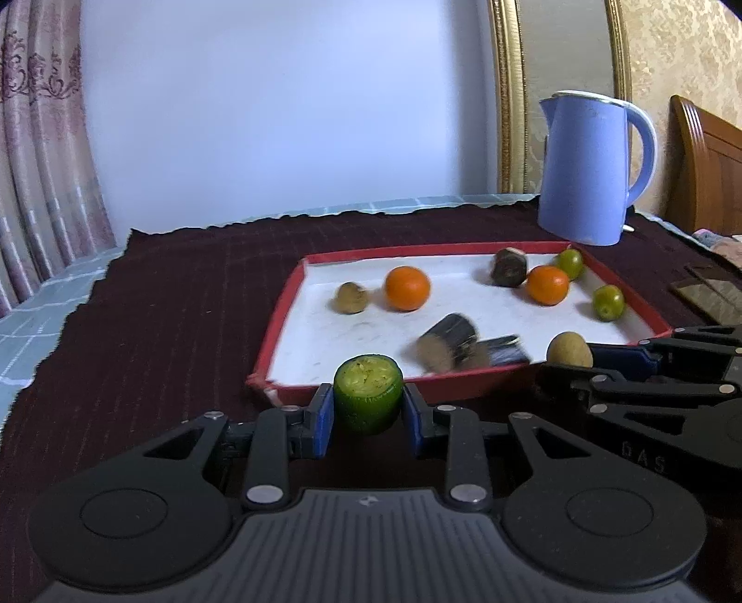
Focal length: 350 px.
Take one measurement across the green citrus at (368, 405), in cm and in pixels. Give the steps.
Real size ≈ 3.6 cm
Edge pixels: (368, 355), (368, 435)
Apparent size = 435 - 355 = 80 px
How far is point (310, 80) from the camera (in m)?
0.731
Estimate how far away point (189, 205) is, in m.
0.897
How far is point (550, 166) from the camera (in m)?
0.457
